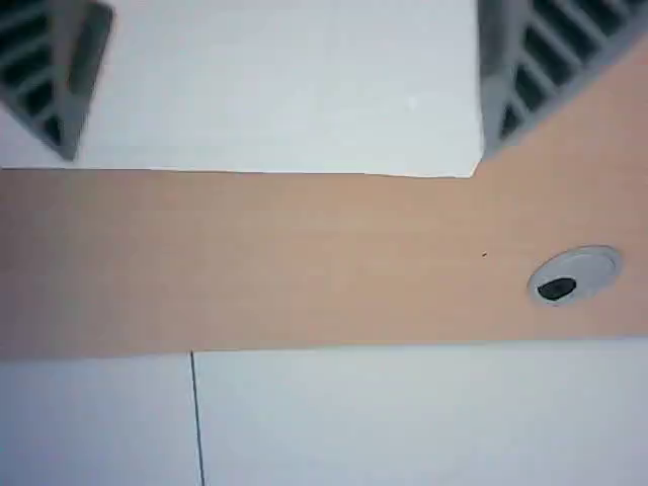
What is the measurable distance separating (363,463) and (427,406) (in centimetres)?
6.1

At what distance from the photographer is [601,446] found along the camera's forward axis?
31.0 cm

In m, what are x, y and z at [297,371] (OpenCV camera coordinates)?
(-0.011, 0.089, 0.306)

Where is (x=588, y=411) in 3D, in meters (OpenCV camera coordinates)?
(0.186, 0.118, 0.311)

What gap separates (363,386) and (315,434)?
0.049m

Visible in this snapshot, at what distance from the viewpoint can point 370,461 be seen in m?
0.323

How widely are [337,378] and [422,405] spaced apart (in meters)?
0.062

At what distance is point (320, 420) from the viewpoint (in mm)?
318

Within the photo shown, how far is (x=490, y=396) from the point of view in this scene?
0.313 m

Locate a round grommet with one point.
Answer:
[574,276]

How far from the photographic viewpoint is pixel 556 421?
0.312 meters

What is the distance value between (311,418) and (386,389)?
55 mm

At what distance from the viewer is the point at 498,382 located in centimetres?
31.2

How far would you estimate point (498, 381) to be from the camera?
0.312 meters

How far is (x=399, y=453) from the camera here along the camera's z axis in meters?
0.321
